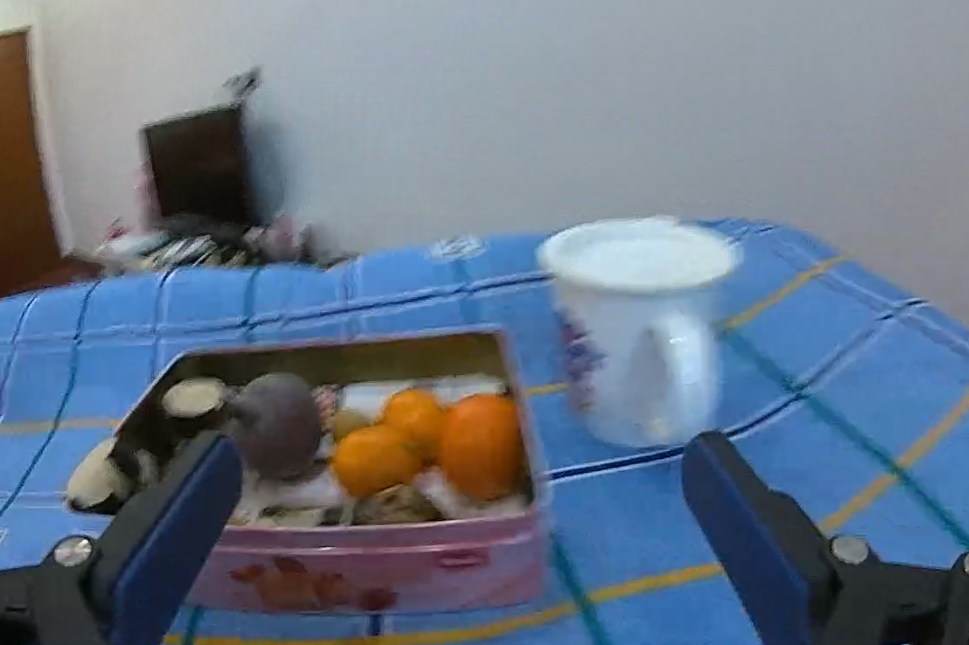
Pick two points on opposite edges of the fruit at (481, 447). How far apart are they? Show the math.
Physical span ≈ 4.8 cm
Edges: (481, 394), (481, 500)
Apparent span = 500 - 394 = 106 px
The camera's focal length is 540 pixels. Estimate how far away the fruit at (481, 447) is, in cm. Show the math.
Distance from the camera = focal length × physical span / apparent span = 540 × 4.8 / 106 = 24.5 cm
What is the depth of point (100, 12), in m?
2.286
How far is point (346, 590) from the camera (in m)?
0.177
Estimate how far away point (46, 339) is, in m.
0.347
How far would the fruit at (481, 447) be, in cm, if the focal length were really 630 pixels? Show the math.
Distance from the camera = focal length × physical span / apparent span = 630 × 4.8 / 106 = 28.5 cm
